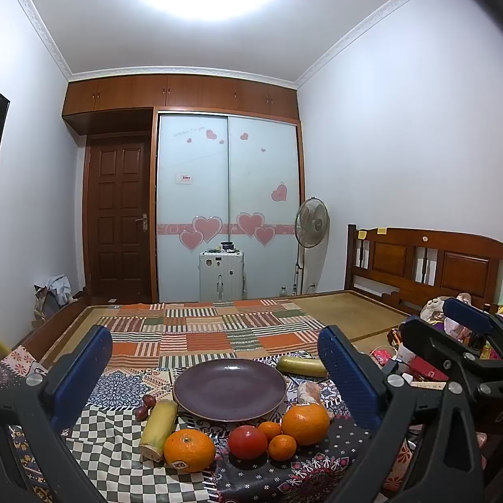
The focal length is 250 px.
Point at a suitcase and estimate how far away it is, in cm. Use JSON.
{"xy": [221, 275], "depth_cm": 202.3}
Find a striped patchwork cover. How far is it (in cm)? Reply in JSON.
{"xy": [215, 331], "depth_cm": 112.2}
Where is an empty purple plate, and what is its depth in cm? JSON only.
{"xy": [229, 390], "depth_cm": 39.5}
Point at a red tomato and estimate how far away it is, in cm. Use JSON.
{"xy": [248, 442], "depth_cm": 23.6}
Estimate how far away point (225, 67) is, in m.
2.055
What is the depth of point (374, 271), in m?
1.469
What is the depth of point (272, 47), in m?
1.636
